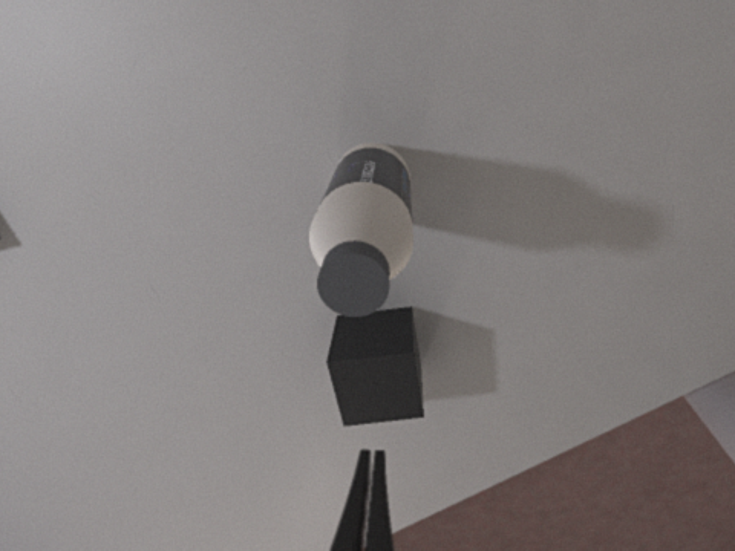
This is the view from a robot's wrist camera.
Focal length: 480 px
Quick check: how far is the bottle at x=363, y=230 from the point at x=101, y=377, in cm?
33.1 cm.
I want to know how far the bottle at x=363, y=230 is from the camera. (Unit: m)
0.214 m.
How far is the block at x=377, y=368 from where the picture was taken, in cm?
33.6 cm.
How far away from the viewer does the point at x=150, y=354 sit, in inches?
16.5 in.
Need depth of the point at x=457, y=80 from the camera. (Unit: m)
0.303 m.
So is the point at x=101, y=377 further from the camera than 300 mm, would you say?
Yes.
